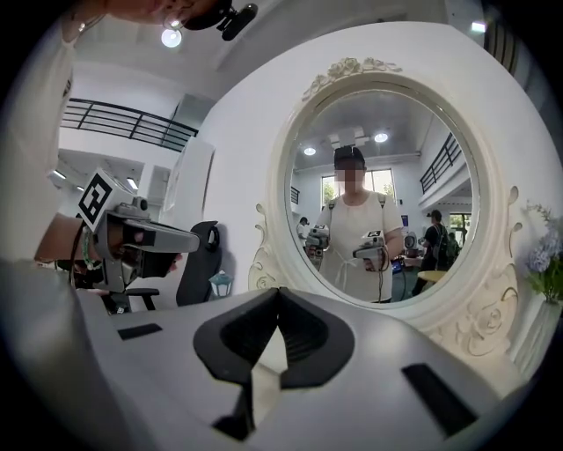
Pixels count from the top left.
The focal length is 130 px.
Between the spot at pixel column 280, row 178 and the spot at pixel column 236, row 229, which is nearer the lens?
spot at pixel column 280, row 178
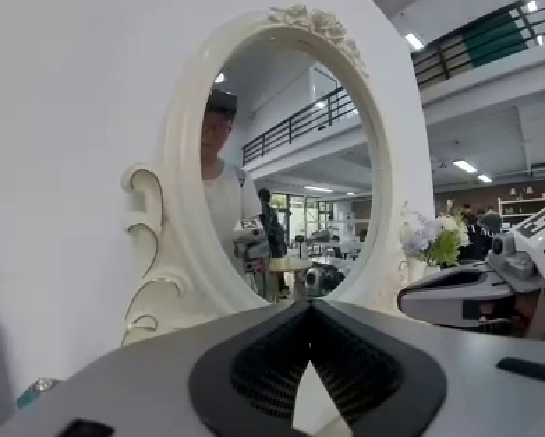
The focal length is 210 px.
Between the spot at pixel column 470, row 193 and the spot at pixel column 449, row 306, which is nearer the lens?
spot at pixel column 449, row 306
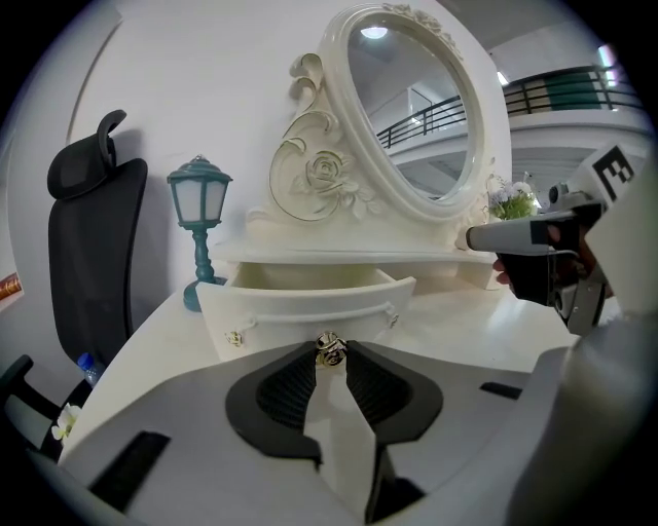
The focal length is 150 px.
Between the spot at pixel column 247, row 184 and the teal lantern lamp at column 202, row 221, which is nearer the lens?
teal lantern lamp at column 202, row 221
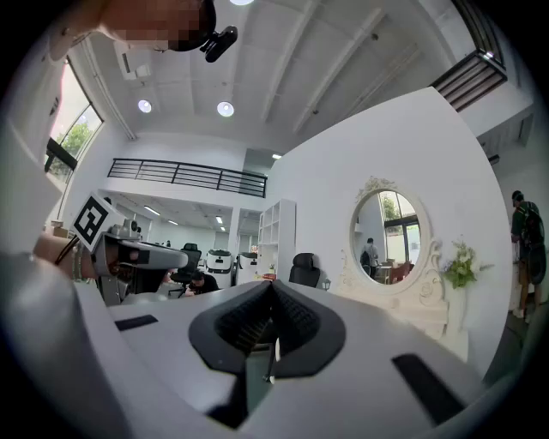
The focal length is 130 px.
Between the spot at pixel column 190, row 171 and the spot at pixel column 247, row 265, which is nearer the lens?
spot at pixel column 247, row 265
